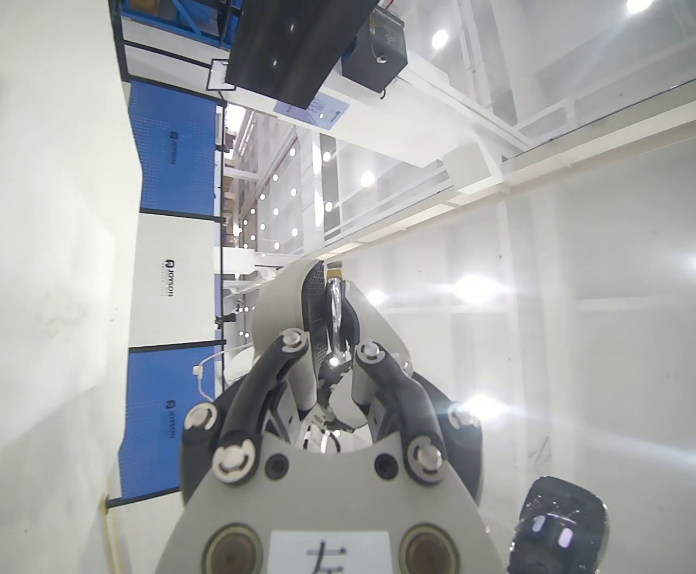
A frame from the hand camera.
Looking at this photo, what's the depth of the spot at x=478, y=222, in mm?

About 6659 millimeters from the camera.

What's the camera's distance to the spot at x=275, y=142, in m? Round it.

Somewhere near 11.13 meters.

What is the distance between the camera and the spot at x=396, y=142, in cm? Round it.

419 centimeters from the camera.

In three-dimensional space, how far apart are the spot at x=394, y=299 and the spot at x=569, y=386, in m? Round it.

They're about 5.03 meters apart.

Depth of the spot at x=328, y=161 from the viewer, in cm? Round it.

That's 1032 centimeters.

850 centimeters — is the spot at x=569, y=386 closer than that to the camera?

yes

